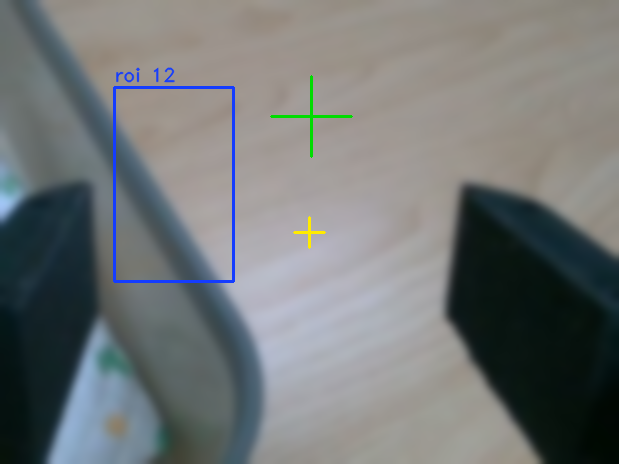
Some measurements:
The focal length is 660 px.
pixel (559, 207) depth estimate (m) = 0.361
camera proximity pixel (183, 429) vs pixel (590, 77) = pixel (183, 429)
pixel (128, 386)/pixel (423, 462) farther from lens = pixel (423, 462)
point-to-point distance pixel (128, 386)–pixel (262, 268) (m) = 0.094
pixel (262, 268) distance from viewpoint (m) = 0.288
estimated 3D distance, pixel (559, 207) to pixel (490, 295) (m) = 0.285
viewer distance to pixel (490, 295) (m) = 0.096
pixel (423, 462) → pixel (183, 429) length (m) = 0.099
